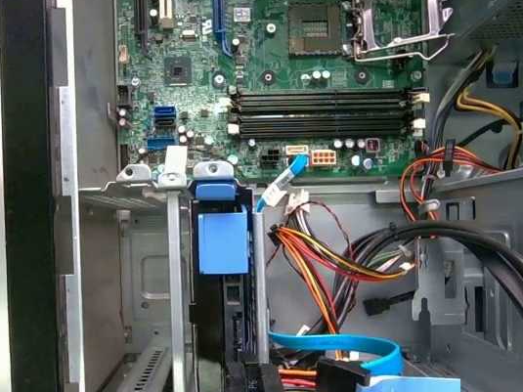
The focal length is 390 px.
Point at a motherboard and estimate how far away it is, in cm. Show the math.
Position in the image: (248, 80)
Edge pixels: (117, 87), (420, 87)
Apparent size = 420 - 117 = 303 px
Real size: about 23.8 cm
Distance = focal length * real size / apparent size = 390 * 23.8 / 303 = 30.6 cm
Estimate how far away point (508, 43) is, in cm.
28.2
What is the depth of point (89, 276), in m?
0.24
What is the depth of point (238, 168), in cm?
30.2
